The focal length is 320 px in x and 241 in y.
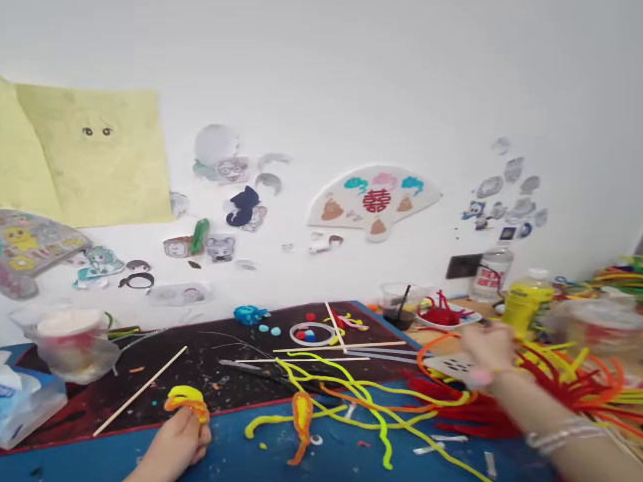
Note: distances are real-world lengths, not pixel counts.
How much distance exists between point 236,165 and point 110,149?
22.8 cm

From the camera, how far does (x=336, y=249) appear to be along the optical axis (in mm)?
776

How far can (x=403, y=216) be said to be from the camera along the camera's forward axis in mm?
833

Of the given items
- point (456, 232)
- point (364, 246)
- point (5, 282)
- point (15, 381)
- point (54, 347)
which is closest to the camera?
point (15, 381)

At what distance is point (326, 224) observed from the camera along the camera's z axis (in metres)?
0.741

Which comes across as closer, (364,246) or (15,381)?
(15,381)

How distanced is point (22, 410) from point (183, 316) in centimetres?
36.3

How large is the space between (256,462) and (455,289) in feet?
2.656

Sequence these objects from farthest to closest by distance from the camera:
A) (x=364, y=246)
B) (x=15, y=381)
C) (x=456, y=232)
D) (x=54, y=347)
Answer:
1. (x=456, y=232)
2. (x=364, y=246)
3. (x=54, y=347)
4. (x=15, y=381)

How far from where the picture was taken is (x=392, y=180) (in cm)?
78.1

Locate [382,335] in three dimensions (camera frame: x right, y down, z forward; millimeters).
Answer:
(114, 250, 667)

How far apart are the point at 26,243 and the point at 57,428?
408 millimetres

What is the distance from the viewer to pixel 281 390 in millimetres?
457

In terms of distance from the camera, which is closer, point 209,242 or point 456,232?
point 209,242

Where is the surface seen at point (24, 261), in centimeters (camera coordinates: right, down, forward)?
(-55.3, 4.6, 47.3)

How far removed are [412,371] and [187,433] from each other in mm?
372

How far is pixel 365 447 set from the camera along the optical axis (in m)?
0.378

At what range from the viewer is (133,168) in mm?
520

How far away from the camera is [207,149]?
0.567m

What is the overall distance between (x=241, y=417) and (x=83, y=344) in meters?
0.271

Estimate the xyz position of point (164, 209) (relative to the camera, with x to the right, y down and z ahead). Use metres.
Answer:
(-0.302, -0.084, 0.567)

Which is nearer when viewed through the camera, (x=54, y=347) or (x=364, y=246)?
(x=54, y=347)

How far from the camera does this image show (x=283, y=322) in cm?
65.6
